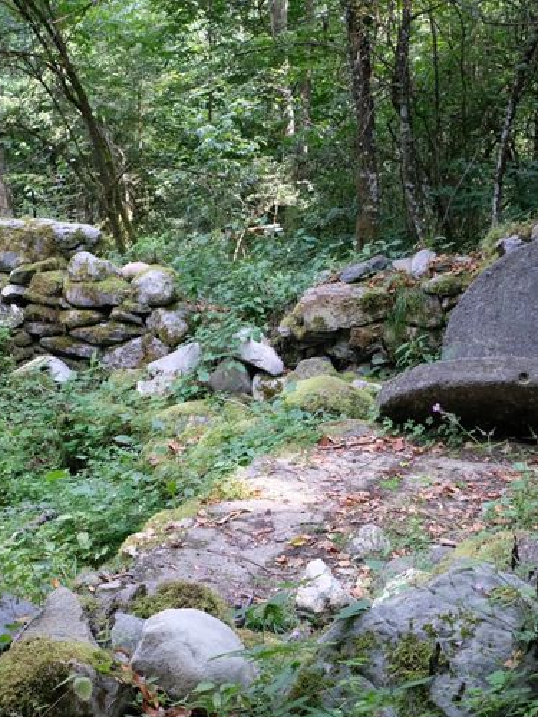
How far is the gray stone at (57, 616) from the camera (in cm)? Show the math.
Opposite edges: (18, 637), (94, 636)
Actual span ~ 28.1 cm
Apparent span = sqrt((94 - 18)**2 + (637 - 636)**2) = 76 px
Focal length ~ 810 px
Distance from the camera = focal length * actual span / apparent span = 810 * 28.1 / 76 = 299.5 cm
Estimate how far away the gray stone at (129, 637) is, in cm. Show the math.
Opposite edges: (130, 613), (119, 653)
Actual span ~ 15.5 cm
Apparent span = sqrt((130 - 119)**2 + (653 - 613)**2) = 41 px
Distance from the camera = focal length * actual span / apparent span = 810 * 15.5 / 41 = 306.2 cm
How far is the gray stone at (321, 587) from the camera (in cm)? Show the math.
Opposite edges: (293, 598), (350, 598)
Actual span ~ 22.8 cm
Apparent span = 350 - 293 = 57 px
Distance from the camera = focal length * actual span / apparent span = 810 * 22.8 / 57 = 324.0 cm
